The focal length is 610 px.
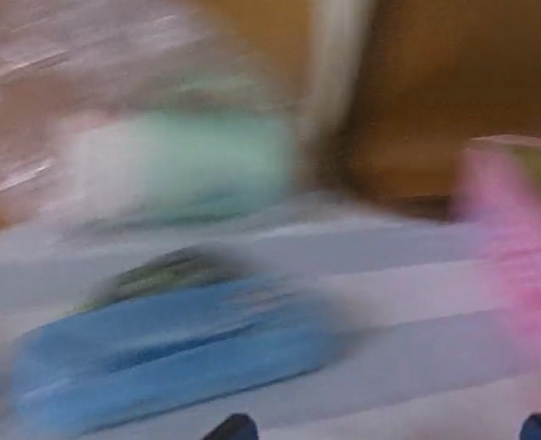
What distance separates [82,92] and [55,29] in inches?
1.93

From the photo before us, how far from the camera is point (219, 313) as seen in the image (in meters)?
0.271

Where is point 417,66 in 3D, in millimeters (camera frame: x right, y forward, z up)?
(127, 523, 140)

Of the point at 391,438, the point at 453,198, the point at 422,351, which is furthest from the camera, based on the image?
the point at 453,198

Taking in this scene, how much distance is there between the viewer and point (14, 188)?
14.22 inches

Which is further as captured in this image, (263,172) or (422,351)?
(263,172)

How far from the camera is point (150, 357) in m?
0.249

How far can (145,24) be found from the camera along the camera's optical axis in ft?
1.326

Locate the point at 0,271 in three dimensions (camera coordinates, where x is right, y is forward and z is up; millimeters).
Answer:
(-171, 354, -27)

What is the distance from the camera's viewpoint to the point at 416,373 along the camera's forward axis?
28.5 centimetres

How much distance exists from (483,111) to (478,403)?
37.4cm

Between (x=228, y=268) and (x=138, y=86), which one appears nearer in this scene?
(x=228, y=268)

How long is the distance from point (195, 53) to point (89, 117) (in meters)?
0.084

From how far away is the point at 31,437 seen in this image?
0.762 ft

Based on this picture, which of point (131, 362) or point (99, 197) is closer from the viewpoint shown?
point (131, 362)

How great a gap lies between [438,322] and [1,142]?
28.4 cm

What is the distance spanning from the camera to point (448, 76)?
0.535 metres

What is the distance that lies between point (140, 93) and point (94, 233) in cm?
9.8

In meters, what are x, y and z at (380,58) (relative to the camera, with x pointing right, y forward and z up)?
(0.092, 0.513, 0.142)

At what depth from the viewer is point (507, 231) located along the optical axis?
1.116 ft

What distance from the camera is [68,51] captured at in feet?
1.249

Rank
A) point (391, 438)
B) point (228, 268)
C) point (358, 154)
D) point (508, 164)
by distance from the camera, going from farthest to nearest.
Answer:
1. point (358, 154)
2. point (508, 164)
3. point (228, 268)
4. point (391, 438)

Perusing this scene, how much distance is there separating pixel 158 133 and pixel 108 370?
20.0 centimetres
